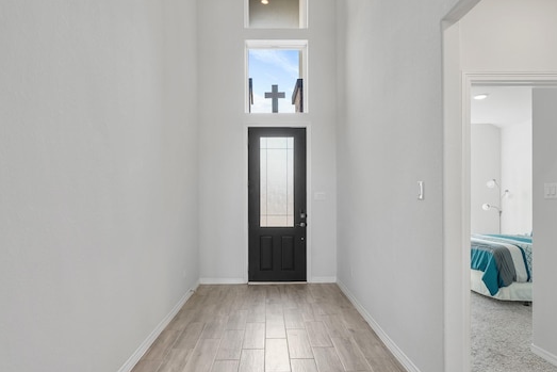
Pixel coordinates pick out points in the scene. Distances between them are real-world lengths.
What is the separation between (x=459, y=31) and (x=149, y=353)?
9.73ft

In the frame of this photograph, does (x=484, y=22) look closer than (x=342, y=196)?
Yes

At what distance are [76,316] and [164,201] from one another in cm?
162

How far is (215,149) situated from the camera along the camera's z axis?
491cm

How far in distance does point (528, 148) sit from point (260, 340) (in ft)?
22.5

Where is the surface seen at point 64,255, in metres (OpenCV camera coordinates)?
(-0.99, 0.32, 1.61)

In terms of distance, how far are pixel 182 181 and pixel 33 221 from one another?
255 centimetres

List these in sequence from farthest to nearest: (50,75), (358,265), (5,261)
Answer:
1. (358,265)
2. (50,75)
3. (5,261)

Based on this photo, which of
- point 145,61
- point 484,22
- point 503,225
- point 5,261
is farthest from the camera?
point 503,225

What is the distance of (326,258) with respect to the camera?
493cm

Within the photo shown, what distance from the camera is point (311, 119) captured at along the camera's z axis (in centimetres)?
496

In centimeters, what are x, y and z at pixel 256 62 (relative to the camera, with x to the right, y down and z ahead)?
(-33, -179, 520)

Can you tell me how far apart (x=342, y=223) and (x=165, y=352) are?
8.82 ft

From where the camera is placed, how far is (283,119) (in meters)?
4.96

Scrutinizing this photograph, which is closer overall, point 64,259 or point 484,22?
point 64,259

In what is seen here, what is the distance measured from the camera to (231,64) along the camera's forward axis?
4942 millimetres

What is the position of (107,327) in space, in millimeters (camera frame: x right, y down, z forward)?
(-1005, 830, 2015)

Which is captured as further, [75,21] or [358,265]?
[358,265]

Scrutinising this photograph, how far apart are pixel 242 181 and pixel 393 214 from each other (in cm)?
260

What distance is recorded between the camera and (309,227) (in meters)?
4.92

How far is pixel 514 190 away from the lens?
24.1 feet

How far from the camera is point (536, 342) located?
8.94 feet

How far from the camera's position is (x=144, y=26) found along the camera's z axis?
2.78 m
